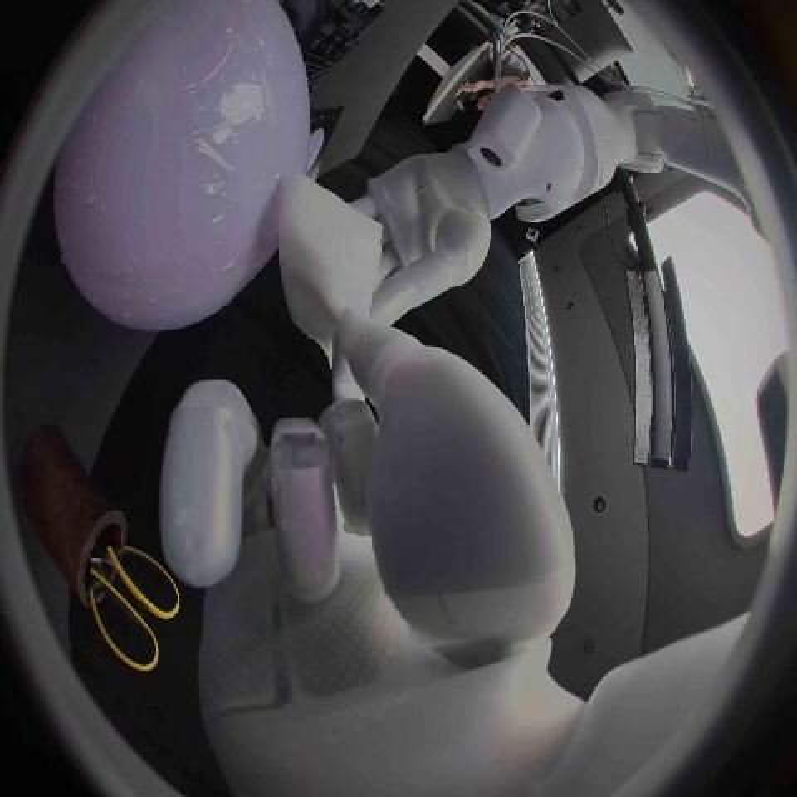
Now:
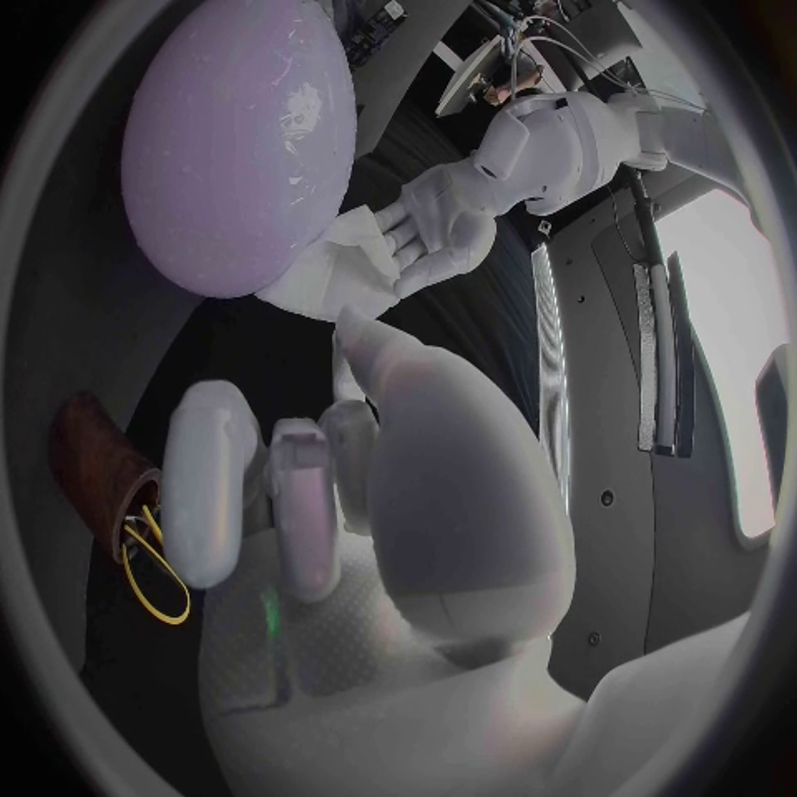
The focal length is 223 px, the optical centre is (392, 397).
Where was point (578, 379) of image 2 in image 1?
[567, 389]
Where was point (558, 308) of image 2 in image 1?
[546, 316]
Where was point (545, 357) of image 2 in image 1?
[534, 363]
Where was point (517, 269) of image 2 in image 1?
[505, 279]
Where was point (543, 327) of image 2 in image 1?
[532, 336]
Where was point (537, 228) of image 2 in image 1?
[525, 236]
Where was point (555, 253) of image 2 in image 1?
[542, 260]
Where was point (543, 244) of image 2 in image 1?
[531, 253]
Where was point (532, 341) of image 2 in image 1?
[520, 348]
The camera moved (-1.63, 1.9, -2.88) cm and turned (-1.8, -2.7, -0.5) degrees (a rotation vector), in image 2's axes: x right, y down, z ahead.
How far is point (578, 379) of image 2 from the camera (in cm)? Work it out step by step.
Same point in image 1: (567, 389)
Lens distortion: too large to triangulate
Estimated depth ~ 140.7 cm
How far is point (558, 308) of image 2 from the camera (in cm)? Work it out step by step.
Same point in image 1: (546, 316)
Lens distortion: too large to triangulate
Estimated depth ~ 181.9 cm
